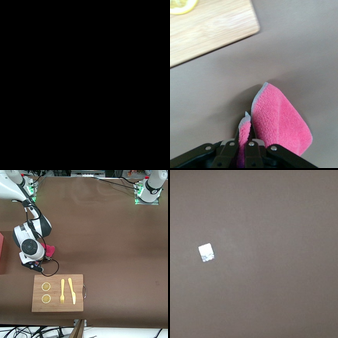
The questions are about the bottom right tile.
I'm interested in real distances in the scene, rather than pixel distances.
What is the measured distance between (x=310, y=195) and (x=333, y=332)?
0.876 feet

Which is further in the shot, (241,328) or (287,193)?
(287,193)

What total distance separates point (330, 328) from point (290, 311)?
0.267 feet

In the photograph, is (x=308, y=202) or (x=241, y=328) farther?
(x=308, y=202)

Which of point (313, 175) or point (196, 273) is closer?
point (196, 273)

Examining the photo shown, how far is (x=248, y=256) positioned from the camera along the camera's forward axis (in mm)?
602

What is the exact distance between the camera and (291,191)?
0.62 m

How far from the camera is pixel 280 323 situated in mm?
596

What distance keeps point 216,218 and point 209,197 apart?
1.74 inches

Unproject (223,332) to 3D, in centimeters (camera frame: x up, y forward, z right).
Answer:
(-15.4, 58.1, -5.8)

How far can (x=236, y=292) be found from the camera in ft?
1.94

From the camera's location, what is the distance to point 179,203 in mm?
598

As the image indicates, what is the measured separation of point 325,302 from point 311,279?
2.06 inches

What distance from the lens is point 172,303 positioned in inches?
22.65

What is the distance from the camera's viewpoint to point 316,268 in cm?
61.5

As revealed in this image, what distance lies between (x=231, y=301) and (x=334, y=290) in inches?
7.80

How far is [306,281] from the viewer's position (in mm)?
610

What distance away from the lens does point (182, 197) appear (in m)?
0.60

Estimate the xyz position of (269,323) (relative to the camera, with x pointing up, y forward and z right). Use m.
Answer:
(-0.135, 0.593, 0.028)

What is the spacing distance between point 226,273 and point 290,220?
16.3 centimetres

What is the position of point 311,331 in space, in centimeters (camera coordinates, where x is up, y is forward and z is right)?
(-14.9, 60.1, 10.7)
